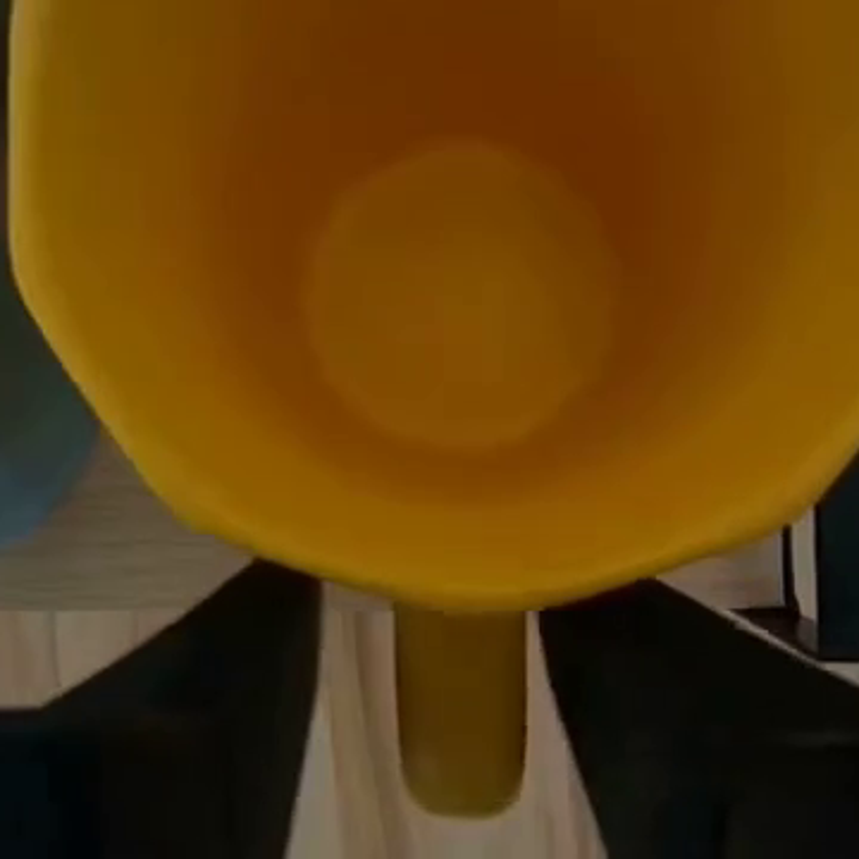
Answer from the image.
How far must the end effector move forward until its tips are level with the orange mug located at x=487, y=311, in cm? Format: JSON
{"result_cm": 2.7}
